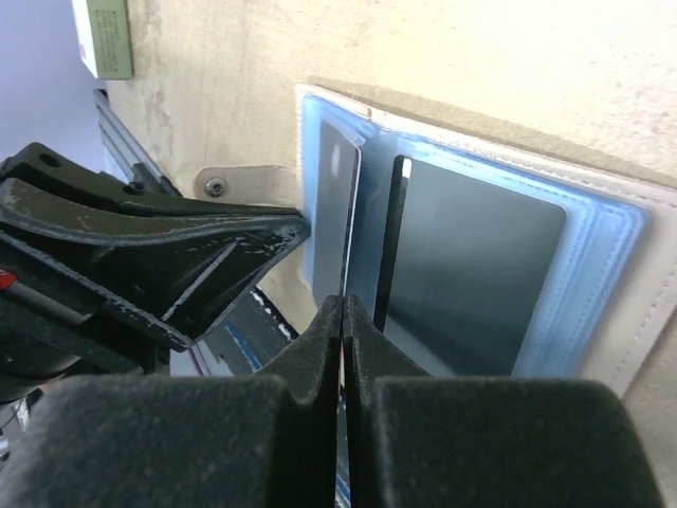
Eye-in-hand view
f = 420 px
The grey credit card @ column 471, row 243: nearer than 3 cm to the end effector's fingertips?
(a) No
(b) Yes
(a) No
